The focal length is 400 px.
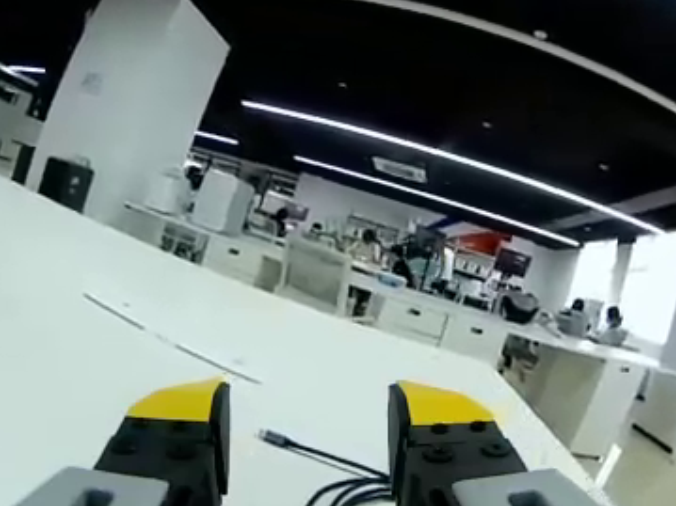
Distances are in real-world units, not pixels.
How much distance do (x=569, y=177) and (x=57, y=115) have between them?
5.72 meters

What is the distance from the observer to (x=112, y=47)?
275.5cm

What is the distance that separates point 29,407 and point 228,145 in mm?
5145

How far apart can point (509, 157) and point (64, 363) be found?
4907 millimetres

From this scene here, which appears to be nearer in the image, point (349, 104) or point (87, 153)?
point (87, 153)

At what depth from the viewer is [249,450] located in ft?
1.01

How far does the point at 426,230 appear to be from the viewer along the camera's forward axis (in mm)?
4910

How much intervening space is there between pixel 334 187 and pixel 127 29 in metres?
3.06

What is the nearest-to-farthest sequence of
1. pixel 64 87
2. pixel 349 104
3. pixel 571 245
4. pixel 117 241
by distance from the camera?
pixel 117 241
pixel 64 87
pixel 349 104
pixel 571 245

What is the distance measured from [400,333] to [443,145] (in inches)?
123.43

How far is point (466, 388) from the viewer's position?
2.342ft

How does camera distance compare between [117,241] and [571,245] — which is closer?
[117,241]

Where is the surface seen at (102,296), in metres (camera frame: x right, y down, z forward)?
(-0.362, 0.075, 0.539)

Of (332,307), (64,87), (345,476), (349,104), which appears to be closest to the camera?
(345,476)

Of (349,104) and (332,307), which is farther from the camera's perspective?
(349,104)

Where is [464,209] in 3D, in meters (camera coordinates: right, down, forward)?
(1.636, -0.535, 4.948)

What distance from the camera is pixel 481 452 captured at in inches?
2.89

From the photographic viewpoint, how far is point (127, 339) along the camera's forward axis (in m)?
0.43

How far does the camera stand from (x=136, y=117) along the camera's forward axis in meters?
2.75

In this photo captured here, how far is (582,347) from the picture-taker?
2.59 metres

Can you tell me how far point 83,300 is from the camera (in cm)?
48.6

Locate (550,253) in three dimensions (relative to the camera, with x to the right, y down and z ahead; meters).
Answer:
(2.941, 0.059, 4.943)

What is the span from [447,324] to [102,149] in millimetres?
2875
